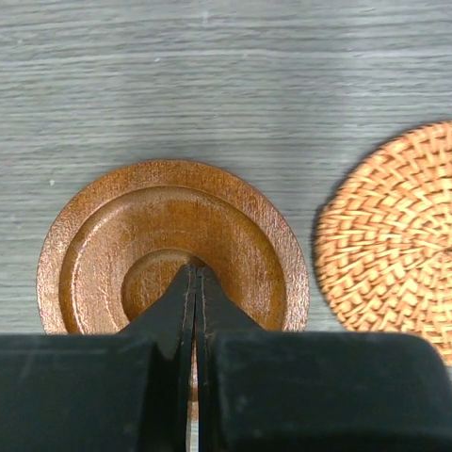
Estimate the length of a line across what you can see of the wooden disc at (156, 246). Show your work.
Actual size: about 9.8 cm
Edges: (43, 248), (298, 244)
Size in the image = sqrt((298 - 43)^2 + (248 - 244)^2) = 255 px
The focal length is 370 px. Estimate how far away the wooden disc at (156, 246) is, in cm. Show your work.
Depth = focal length * actual size / size in the image = 370 * 9.8 / 255 = 14.2 cm
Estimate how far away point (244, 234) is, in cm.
14.3
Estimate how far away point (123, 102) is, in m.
0.146
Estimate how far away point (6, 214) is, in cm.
15.7
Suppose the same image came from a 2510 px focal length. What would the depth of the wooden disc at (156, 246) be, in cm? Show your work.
Depth = focal length * actual size / size in the image = 2510 * 9.8 / 255 = 96.5 cm
